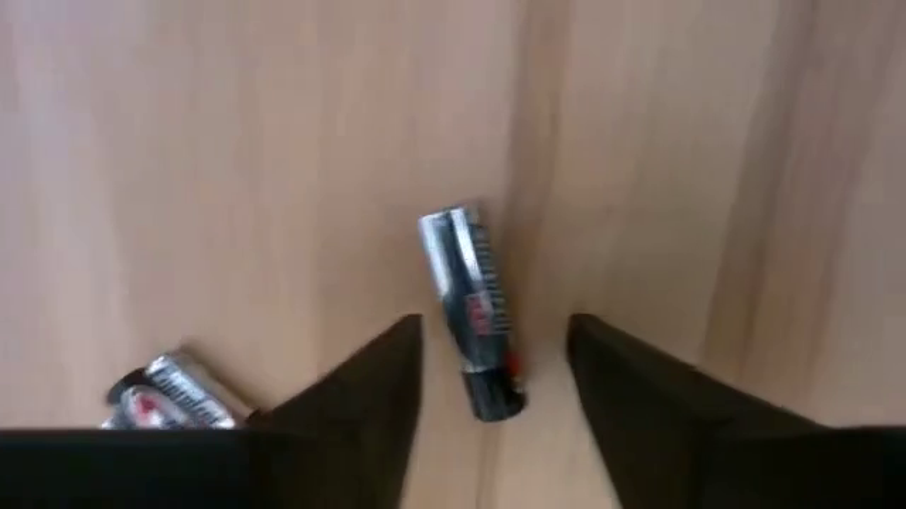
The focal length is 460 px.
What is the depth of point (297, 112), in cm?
9.9
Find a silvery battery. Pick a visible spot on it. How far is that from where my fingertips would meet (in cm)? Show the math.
Where the fingertips would meet: pixel (499, 339), depth ≈ 11.0 cm
Silvery battery: pixel (470, 300), depth ≈ 8.8 cm
Forward = object depth − fingertip depth = 8.8 − 11.0 = -2.2 cm
Right of the fingertips ≈ -0.7 cm
Down from the fingertips ≈ -1.1 cm
Straight-line distance = √(forward² + right² + down²) = √((-2.2)² + (-0.7)² + (-1.1)²) = 2.6 cm
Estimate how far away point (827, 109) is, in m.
0.08
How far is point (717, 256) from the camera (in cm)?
8.6
